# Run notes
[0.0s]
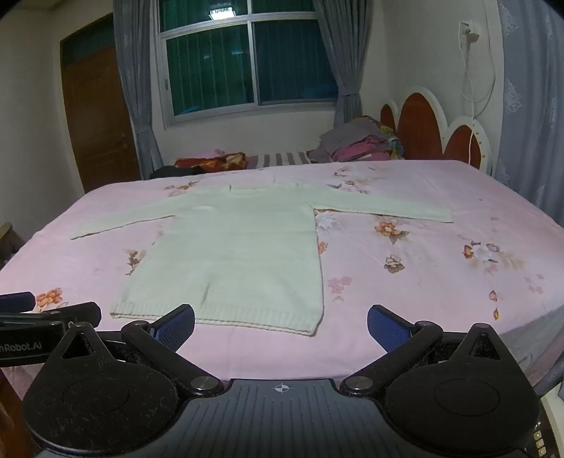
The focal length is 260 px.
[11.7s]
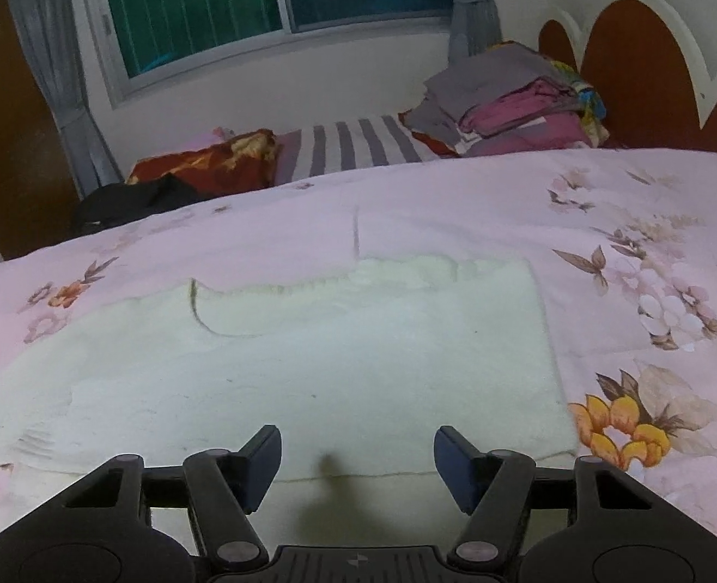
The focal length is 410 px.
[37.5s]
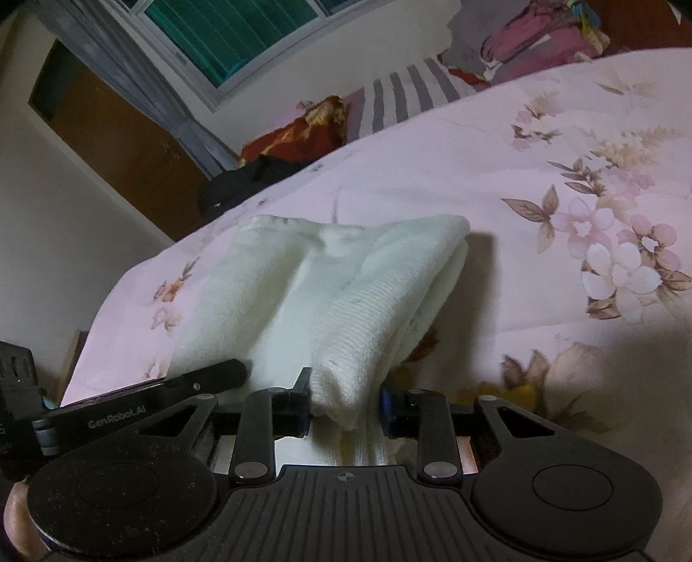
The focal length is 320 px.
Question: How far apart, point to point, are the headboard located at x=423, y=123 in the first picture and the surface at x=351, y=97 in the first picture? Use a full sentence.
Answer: As the crow flies, the headboard located at x=423, y=123 in the first picture to the surface at x=351, y=97 in the first picture is 0.86 m.

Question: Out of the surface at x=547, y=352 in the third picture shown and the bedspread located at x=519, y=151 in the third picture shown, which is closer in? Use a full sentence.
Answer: Between the surface at x=547, y=352 in the third picture shown and the bedspread located at x=519, y=151 in the third picture shown, the one closer to the camera is the surface at x=547, y=352 in the third picture shown.

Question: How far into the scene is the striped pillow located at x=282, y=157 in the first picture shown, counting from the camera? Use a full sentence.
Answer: The striped pillow located at x=282, y=157 in the first picture shown has a depth from the camera of 2.20 m.

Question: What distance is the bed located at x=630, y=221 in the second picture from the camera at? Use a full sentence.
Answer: The estimated depth of the bed located at x=630, y=221 in the second picture from the camera is 0.34 m.

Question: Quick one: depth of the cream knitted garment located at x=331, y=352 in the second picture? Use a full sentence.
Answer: The distance between the camera and the cream knitted garment located at x=331, y=352 in the second picture comes out to 0.25 m.

